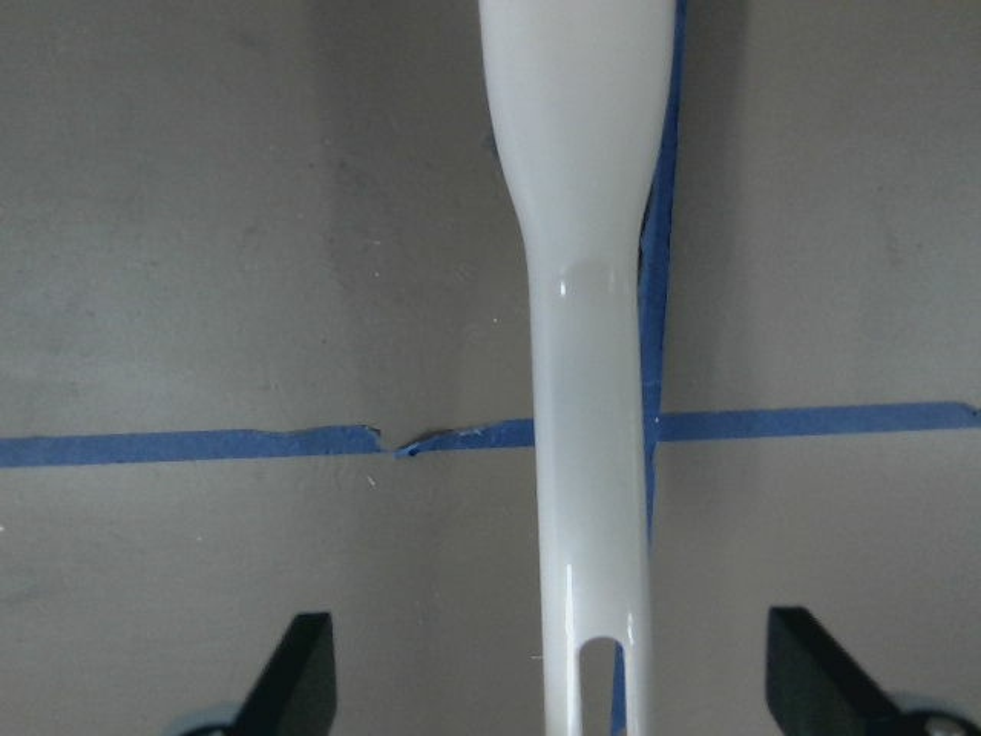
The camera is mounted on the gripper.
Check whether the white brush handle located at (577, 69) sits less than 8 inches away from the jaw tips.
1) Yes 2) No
1) Yes
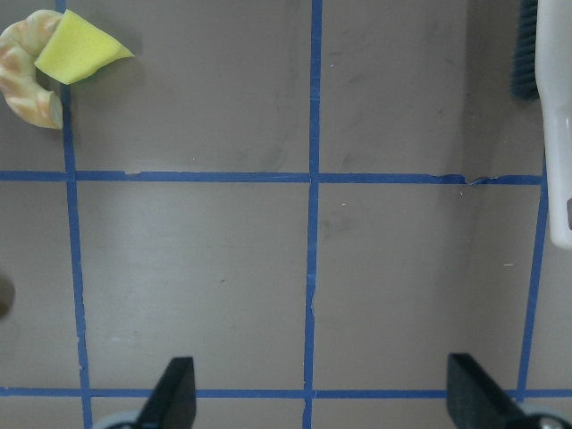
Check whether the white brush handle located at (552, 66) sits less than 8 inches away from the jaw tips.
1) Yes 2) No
2) No
